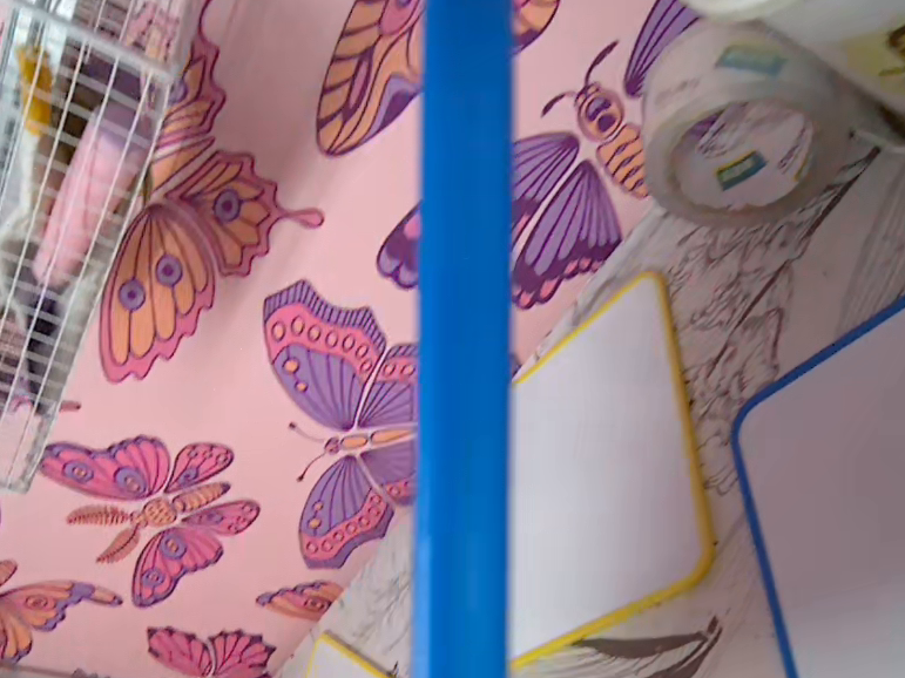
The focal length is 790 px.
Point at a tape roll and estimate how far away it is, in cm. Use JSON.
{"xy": [711, 180], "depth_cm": 46.4}
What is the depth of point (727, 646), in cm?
40.1
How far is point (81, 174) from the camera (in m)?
0.336
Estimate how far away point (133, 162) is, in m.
0.337
